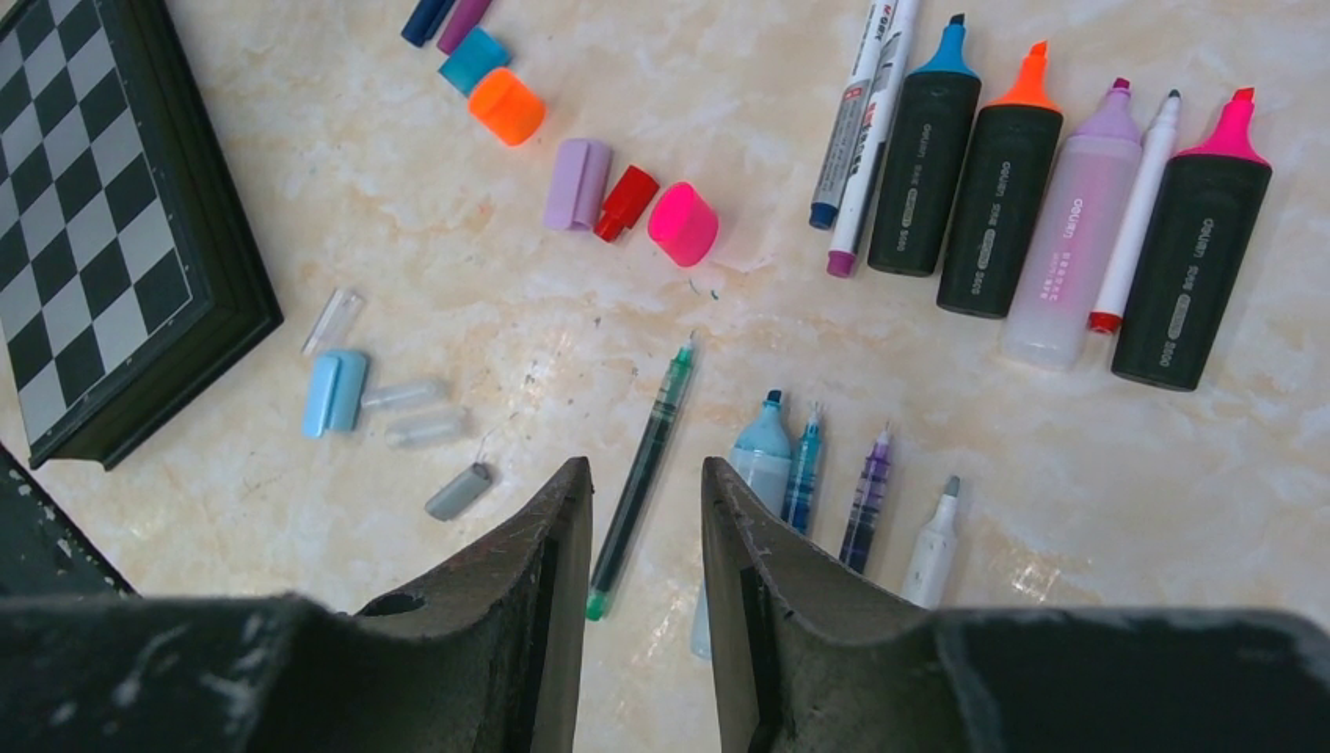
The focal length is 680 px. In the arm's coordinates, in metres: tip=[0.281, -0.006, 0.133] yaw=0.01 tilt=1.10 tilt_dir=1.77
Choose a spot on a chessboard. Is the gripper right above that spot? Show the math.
Chessboard: pixel (135, 291)
Where the gripper would land: (763, 494)
Gap right in the picture ≈ -0.332 m
Gap up in the picture ≈ 0.109 m
Picture right, in the arm's axes = (cos(yaw), sin(yaw)) = (cos(0.01), sin(0.01)) = (1.000, 0.010)
Picture up, in the arm's axes = (-sin(yaw), cos(yaw)) = (-0.010, 1.000)
Move = gap right × picture right + gap up × picture up = -0.332 × (1.000, 0.010) + 0.109 × (-0.010, 1.000) = (-0.333, 0.106) m
New position = tip + move = (0.281, -0.006) + (-0.333, 0.106) = (-0.052, 0.100) m
Distance to move = √((-0.333)² + 0.106²) = 0.349 m
Lined up (within 0.02 m)? 0.349 ≥ 0.02, so no
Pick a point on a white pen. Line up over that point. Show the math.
White pen: pixel (1161, 137)
Where the gripper would land: (763, 494)
Gap right in the picture ≈ 0.142 m
Gap up in the picture ≈ 0.116 m
Picture right, in the arm's axes = (cos(yaw), sin(yaw)) = (cos(0.01), sin(0.01)) = (1.000, 0.010)
Picture up, in the arm's axes = (-sin(yaw), cos(yaw)) = (-0.010, 1.000)
Move = gap right × picture right + gap up × picture up = 0.142 × (1.000, 0.010) + 0.116 × (-0.010, 1.000) = (0.141, 0.117) m
New position = tip + move = (0.281, -0.006) + (0.141, 0.117) = (0.422, 0.111) m
Distance to move = √(0.141² + 0.117²) = 0.183 m
Lined up before moving (within 0.02 m)? 0.183 ≥ 0.02, so no
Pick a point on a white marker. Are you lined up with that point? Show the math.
White marker: pixel (861, 181)
Where the gripper would land: (763, 494)
Gap right in the picture ≈ 0.044 m
Gap up in the picture ≈ 0.117 m
Picture right, in the arm's axes = (cos(yaw), sin(yaw)) = (cos(0.01), sin(0.01)) = (1.000, 0.010)
Picture up, in the arm's axes = (-sin(yaw), cos(yaw)) = (-0.010, 1.000)
Move = gap right × picture right + gap up × picture up = 0.044 × (1.000, 0.010) + 0.117 × (-0.010, 1.000) = (0.043, 0.117) m
New position = tip + move = (0.281, -0.006) + (0.043, 0.117) = (0.324, 0.111) m
Distance to move = √(0.043² + 0.117²) = 0.125 m
Lined up (within 0.02 m)? 0.125 ≥ 0.02, so no
